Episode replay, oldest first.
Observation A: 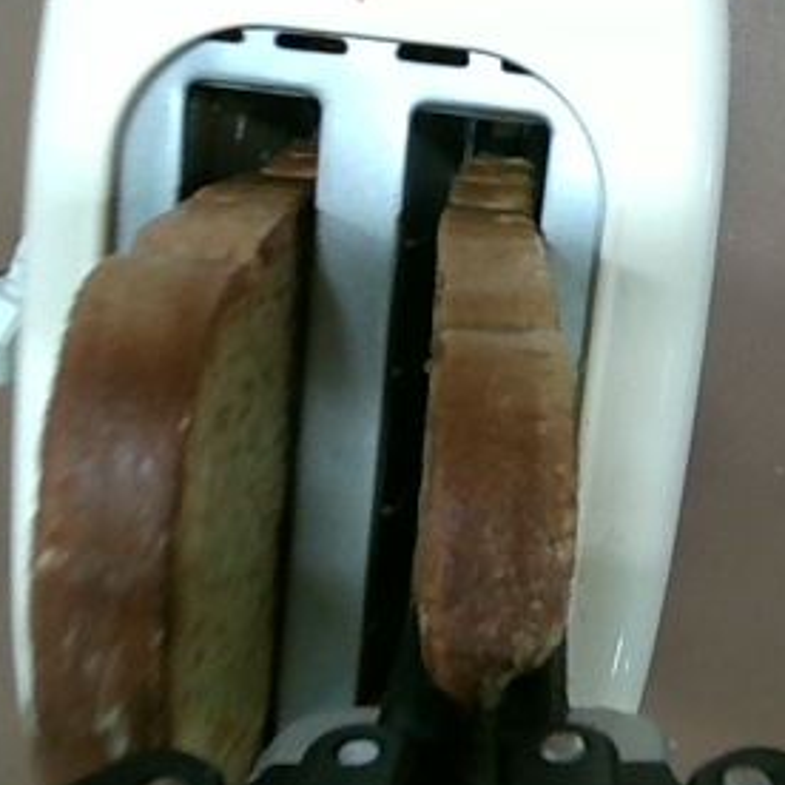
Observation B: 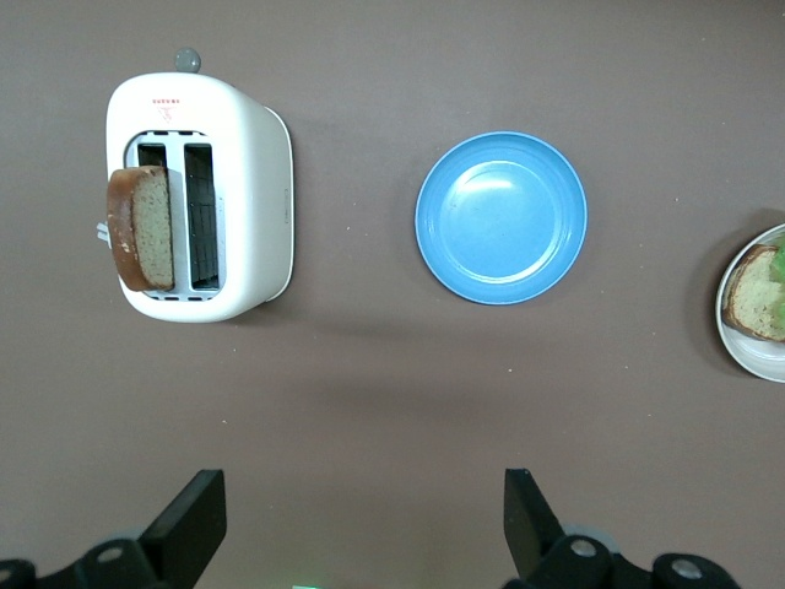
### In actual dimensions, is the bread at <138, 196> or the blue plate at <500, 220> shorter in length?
The bread.

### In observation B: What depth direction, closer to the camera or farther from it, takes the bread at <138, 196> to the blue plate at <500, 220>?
Farther.

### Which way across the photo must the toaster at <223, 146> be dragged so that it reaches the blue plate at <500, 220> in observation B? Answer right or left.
Right.

